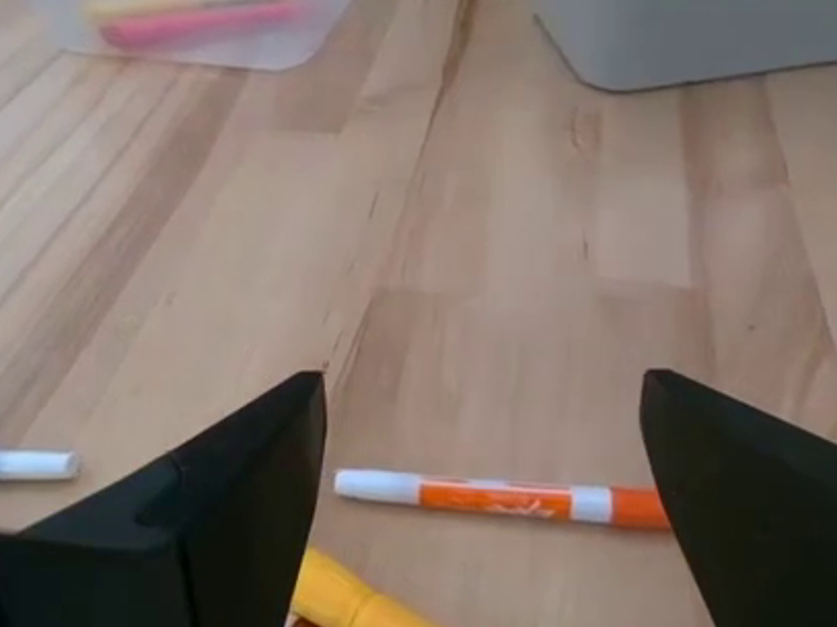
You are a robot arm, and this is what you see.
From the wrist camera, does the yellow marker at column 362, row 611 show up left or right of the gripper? Left.
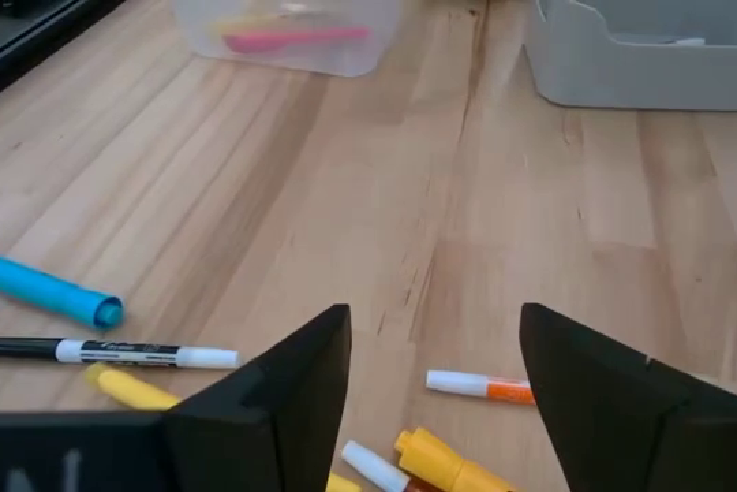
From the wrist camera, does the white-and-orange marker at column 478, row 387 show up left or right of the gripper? Right.
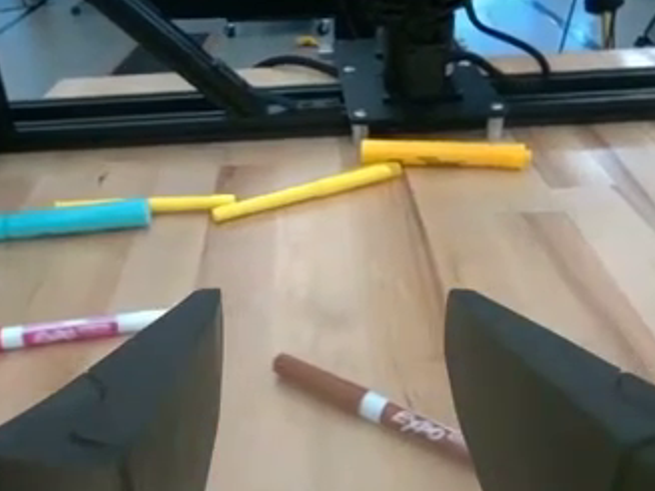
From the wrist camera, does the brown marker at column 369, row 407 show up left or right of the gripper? Right.
